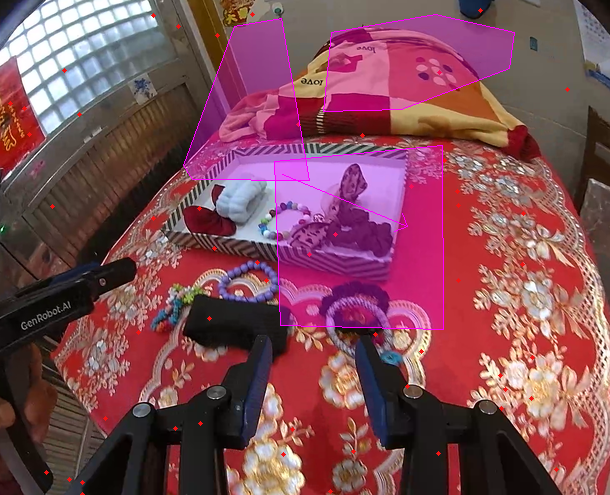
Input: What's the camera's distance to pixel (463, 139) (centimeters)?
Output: about 41.9 cm
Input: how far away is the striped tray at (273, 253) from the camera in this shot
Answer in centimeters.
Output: about 28.2 cm
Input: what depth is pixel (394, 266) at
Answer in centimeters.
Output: about 26.4 cm
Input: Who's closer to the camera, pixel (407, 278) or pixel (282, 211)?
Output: pixel (407, 278)
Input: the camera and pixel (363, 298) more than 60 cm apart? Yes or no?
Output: no
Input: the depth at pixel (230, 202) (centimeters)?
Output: about 33.9 cm
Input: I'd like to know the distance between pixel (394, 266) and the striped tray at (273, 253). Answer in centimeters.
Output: about 13.3 cm
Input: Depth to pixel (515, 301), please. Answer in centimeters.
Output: about 20.0 cm
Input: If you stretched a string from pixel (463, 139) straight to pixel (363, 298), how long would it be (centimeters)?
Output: about 41.9 cm
